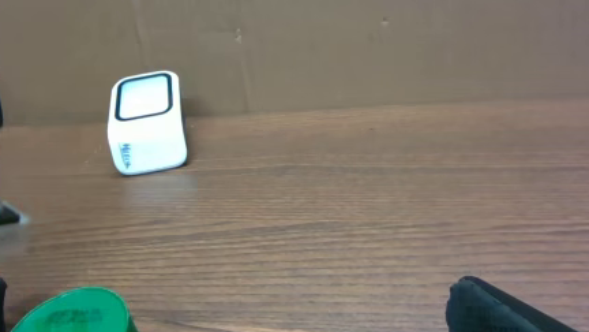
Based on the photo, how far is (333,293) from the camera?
340 mm

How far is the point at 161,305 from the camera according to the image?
13.42 inches

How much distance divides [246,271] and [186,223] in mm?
96

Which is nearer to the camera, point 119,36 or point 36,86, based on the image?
point 119,36

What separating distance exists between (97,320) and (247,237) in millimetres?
189

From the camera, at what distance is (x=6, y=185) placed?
0.53 m

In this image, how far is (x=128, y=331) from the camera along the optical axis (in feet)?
0.73

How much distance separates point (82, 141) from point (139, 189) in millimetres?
199

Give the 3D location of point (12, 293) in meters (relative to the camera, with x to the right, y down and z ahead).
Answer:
(-0.244, 0.111, 0.362)

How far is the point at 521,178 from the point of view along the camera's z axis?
1.463ft

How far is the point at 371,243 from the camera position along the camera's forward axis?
1.261 feet

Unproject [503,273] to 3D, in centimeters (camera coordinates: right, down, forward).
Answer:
(14.9, 7.7, 34.5)

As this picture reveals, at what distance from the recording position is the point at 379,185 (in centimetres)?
45.7

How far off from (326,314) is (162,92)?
1.122 ft

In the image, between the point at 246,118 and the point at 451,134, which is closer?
the point at 451,134

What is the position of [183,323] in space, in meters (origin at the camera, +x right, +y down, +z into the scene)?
(-0.082, 0.115, 0.324)

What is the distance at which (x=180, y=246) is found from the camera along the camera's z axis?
399 millimetres

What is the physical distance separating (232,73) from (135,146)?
0.19 m

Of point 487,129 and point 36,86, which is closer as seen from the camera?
point 487,129

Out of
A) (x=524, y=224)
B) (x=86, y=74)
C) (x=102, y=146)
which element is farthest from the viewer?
(x=86, y=74)

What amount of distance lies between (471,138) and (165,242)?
350 mm

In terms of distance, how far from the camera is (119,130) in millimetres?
496

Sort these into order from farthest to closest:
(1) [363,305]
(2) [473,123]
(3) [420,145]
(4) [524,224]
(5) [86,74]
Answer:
(5) [86,74]
(2) [473,123]
(3) [420,145]
(4) [524,224]
(1) [363,305]
